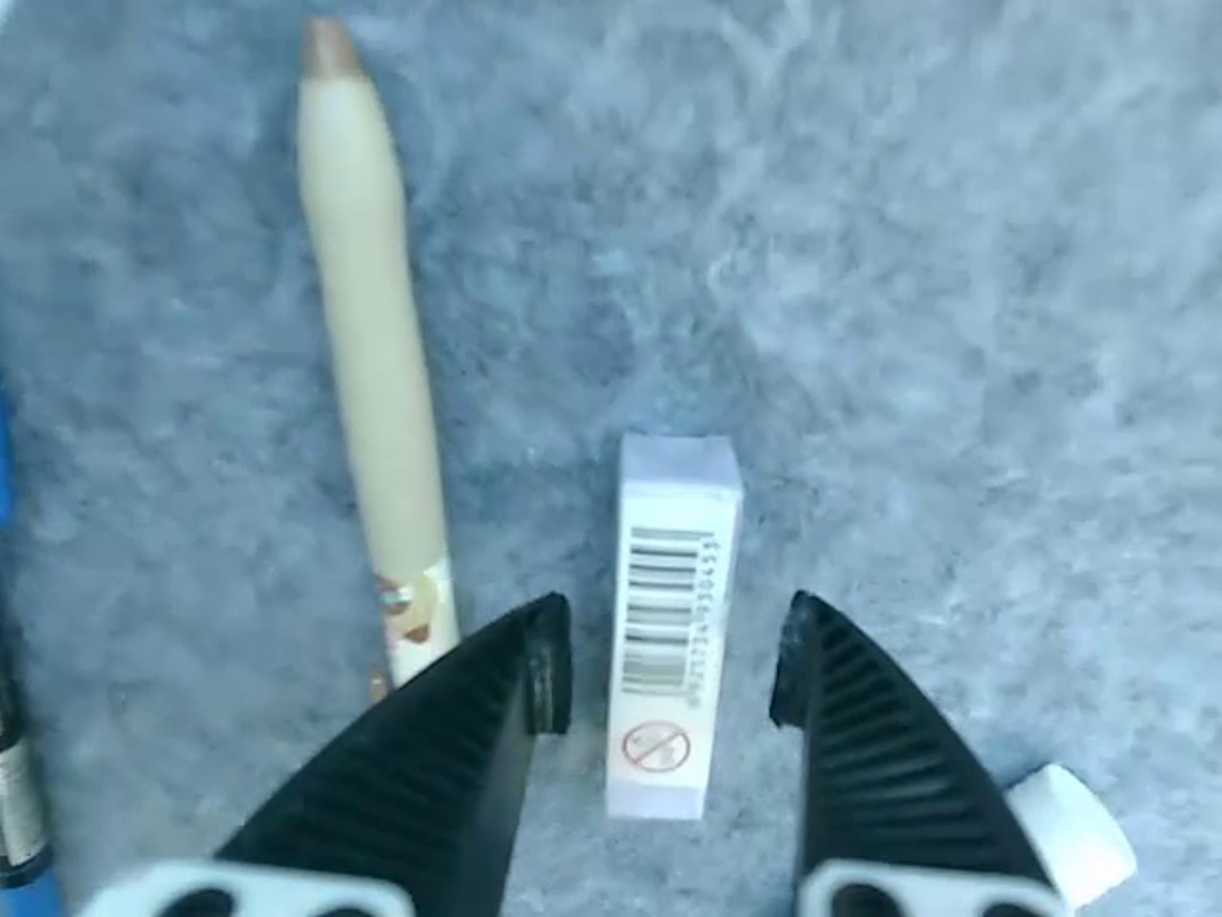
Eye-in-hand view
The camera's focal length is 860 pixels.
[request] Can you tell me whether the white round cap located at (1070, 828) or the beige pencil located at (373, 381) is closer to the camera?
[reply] the beige pencil
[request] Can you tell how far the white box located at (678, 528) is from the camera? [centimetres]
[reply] about 11.1 cm
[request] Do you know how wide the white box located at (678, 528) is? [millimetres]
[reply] about 15 mm
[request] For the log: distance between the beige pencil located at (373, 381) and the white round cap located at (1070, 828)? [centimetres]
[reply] about 13.0 cm
